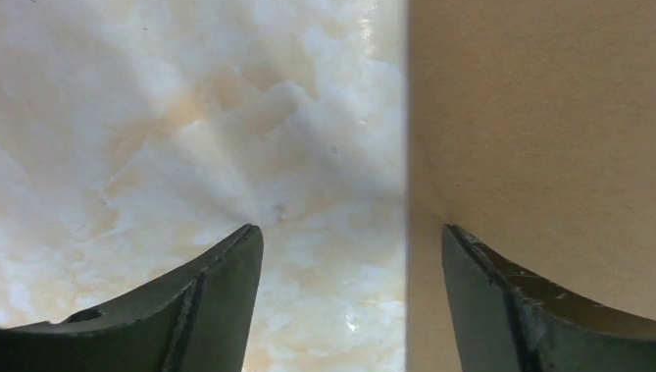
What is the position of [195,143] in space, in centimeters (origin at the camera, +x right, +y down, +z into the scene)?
(-4.4, -1.4, 14.3)

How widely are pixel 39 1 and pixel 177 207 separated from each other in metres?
0.073

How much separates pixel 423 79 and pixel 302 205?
0.199 ft

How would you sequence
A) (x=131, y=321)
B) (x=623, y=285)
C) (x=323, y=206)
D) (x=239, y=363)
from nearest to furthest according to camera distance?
(x=131, y=321), (x=239, y=363), (x=323, y=206), (x=623, y=285)

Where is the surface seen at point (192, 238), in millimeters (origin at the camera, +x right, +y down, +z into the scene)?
(-50, 19, 159)

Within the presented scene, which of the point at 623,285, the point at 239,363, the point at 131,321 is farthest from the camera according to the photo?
the point at 623,285

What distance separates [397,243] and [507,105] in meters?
0.065

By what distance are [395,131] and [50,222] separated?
0.125m

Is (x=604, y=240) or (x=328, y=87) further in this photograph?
(x=604, y=240)

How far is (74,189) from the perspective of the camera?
0.486 feet

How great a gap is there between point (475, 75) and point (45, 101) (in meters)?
0.136

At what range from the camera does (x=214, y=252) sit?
11.7 centimetres

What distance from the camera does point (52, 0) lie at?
0.399ft

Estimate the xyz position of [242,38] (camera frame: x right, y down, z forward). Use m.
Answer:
(-0.026, -0.044, 0.128)

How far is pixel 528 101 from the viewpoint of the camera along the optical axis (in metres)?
0.140

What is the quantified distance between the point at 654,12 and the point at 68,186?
202 mm

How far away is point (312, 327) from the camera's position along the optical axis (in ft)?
0.596

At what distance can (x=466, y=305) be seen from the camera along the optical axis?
118mm

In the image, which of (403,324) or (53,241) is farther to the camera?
(403,324)

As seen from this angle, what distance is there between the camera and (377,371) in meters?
0.196

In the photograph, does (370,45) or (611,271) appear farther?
(611,271)

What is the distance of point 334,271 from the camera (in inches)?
6.66

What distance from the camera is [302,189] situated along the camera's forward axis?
15.2 cm
